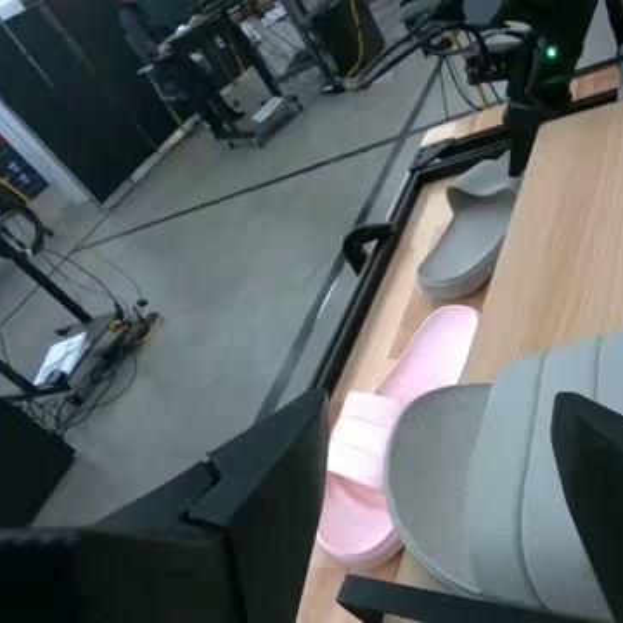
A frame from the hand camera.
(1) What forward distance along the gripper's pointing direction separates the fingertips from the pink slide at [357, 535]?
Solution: 9.7 inches
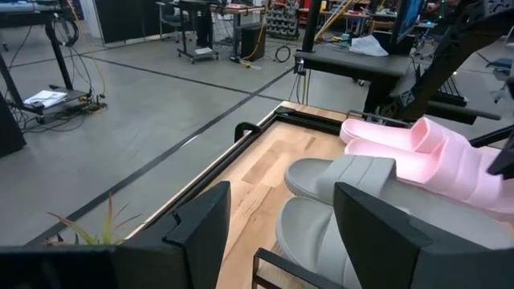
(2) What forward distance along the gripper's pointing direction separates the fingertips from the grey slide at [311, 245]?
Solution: 4.9 inches
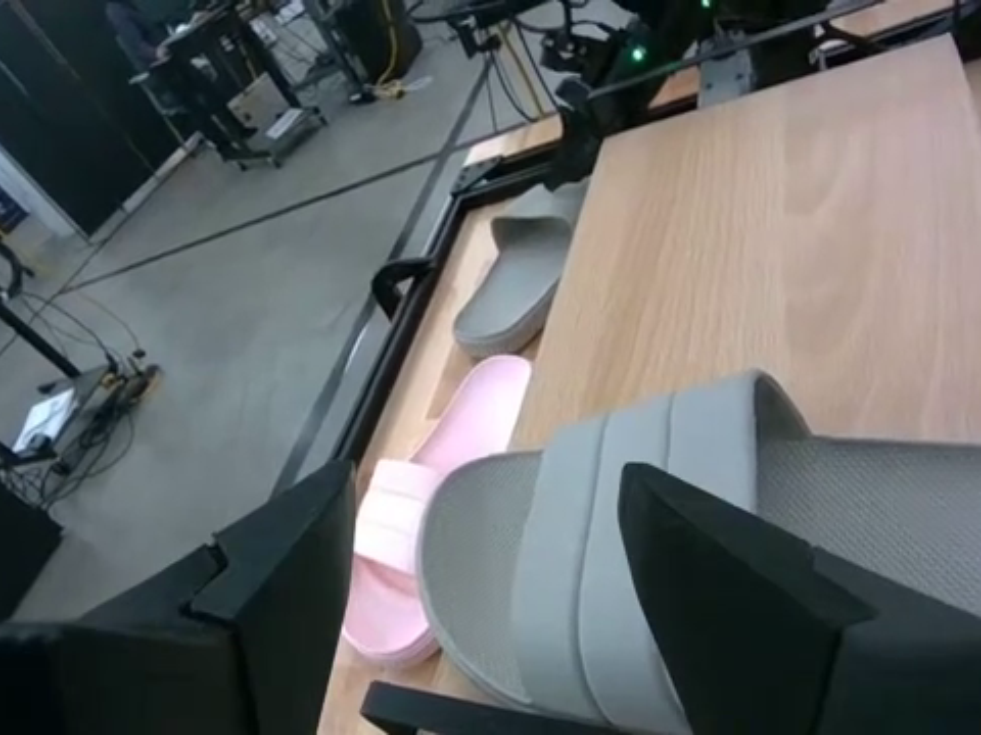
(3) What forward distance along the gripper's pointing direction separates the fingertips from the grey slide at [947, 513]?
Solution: 2.3 inches
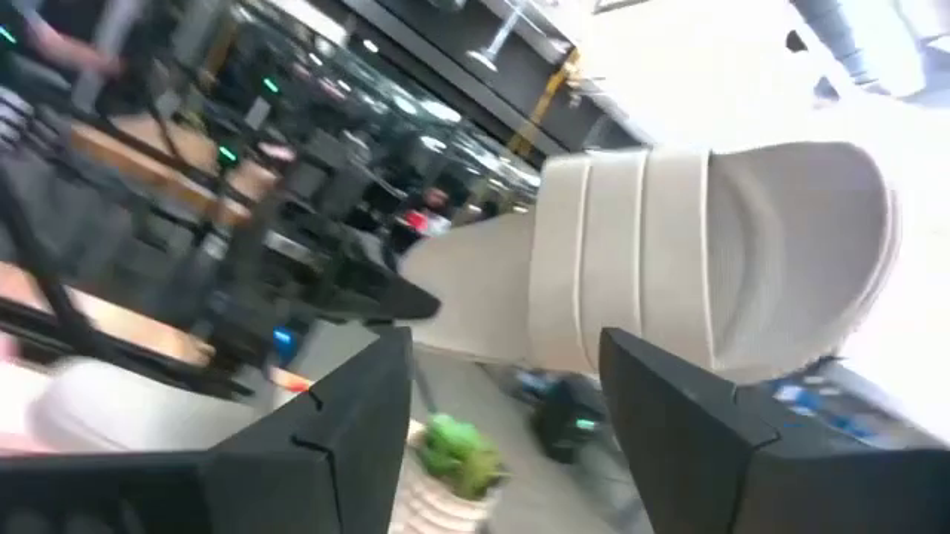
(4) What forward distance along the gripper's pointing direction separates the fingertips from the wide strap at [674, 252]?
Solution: 4.2 inches
